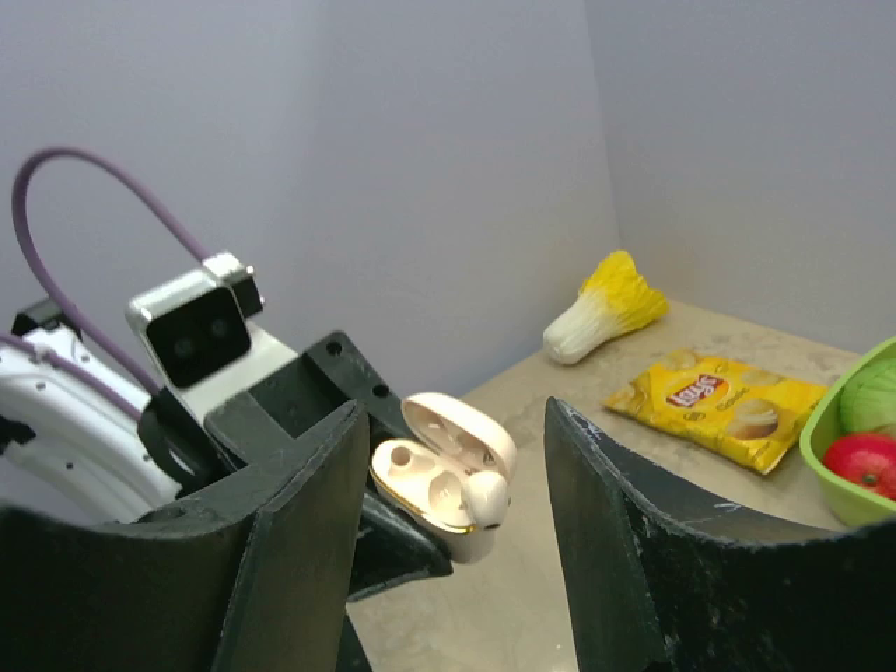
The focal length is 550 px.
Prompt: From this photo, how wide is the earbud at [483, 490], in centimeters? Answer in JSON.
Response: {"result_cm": 1.5}

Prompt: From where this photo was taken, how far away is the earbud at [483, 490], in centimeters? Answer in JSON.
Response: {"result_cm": 17.4}

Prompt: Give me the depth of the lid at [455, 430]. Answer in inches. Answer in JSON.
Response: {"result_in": 7.6}

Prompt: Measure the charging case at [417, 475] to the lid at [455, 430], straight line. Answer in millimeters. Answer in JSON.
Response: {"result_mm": 21}

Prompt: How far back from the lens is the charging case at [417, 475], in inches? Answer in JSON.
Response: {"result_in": 7.7}

